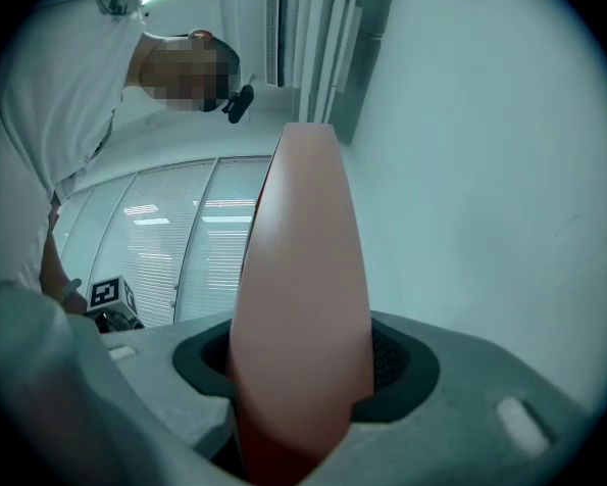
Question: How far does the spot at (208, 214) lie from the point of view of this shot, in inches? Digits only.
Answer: 38

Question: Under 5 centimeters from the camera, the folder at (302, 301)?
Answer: no

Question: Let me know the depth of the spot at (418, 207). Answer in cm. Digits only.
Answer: 68

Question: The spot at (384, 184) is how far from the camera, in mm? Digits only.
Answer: 952

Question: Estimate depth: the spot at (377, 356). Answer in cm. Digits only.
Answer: 7

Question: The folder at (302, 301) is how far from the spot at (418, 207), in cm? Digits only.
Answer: 87

